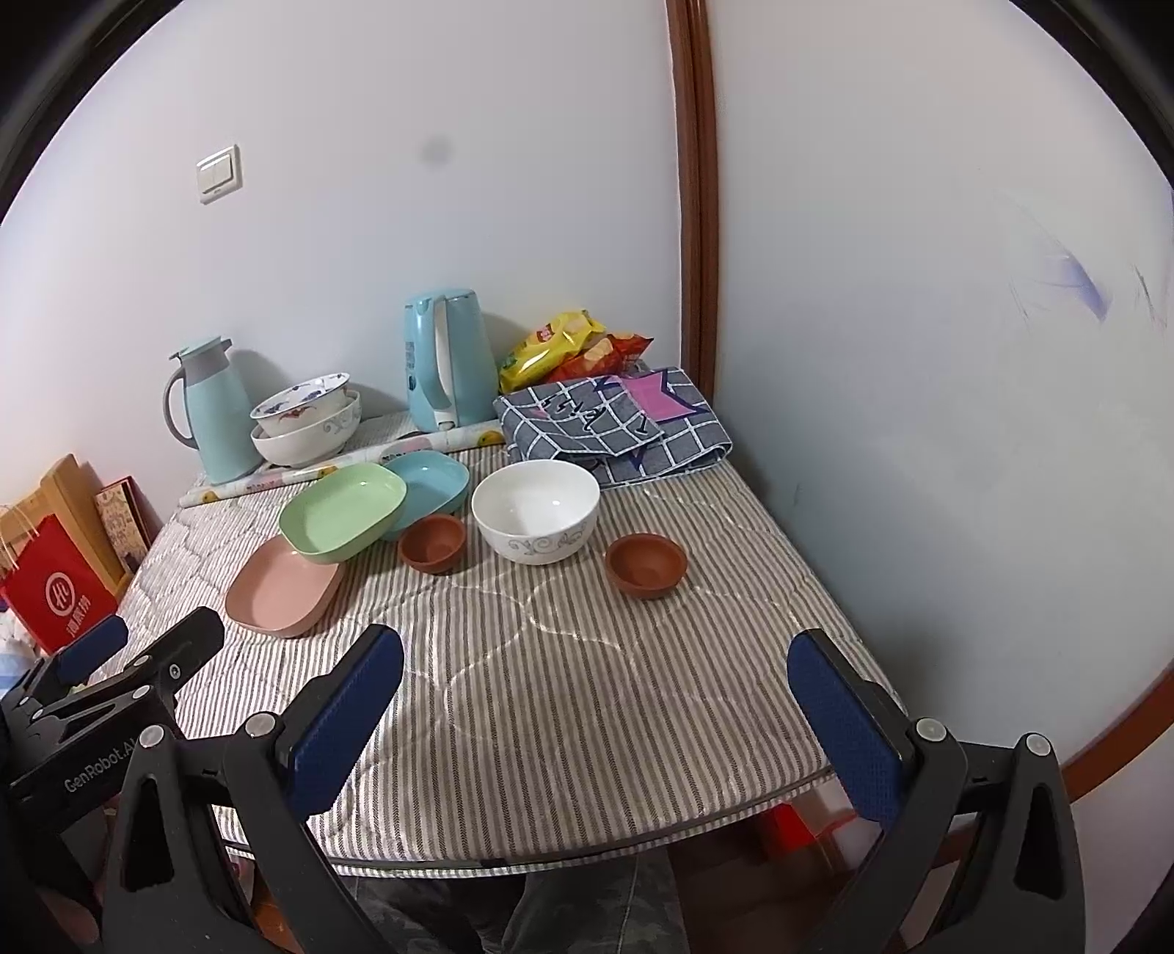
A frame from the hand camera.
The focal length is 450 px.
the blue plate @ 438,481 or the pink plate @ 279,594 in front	The pink plate.
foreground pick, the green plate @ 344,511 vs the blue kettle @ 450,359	The green plate.
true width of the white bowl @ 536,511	12cm.
